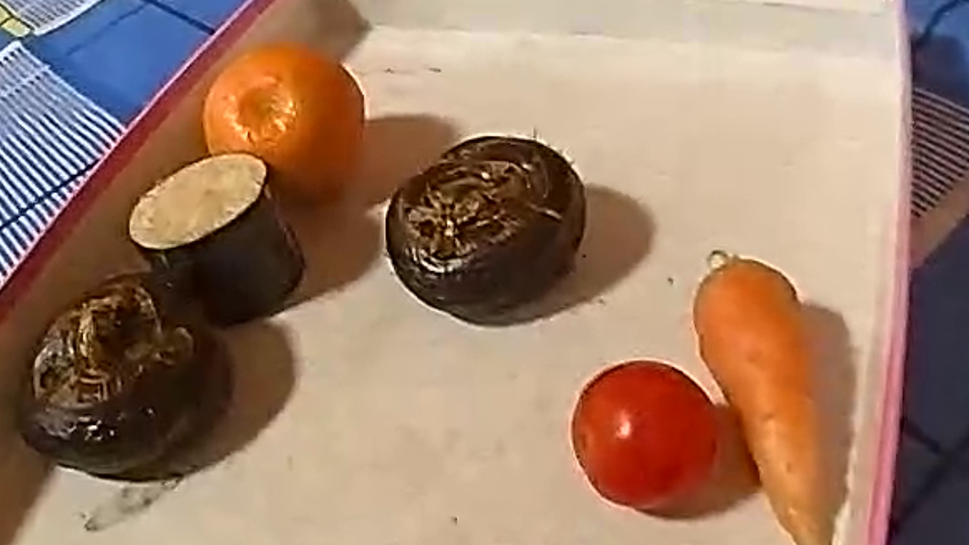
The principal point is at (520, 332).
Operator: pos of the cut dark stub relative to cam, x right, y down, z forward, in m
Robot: (-0.063, -0.031, 0.219)
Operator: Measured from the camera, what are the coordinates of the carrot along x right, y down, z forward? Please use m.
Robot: (0.048, 0.000, 0.182)
